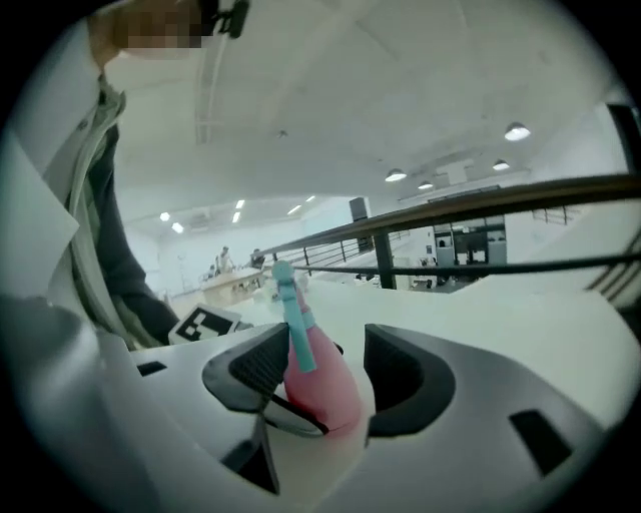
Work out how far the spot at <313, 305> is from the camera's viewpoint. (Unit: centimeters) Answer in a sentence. The depth of the spot at <313, 305> is 51.1 cm.
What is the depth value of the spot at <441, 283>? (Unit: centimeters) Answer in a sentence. The camera is separated from the spot at <441, 283> by 271.3 cm.
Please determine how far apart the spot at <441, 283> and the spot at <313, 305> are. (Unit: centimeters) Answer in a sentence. The distance from the spot at <441, 283> to the spot at <313, 305> is 341.8 cm.
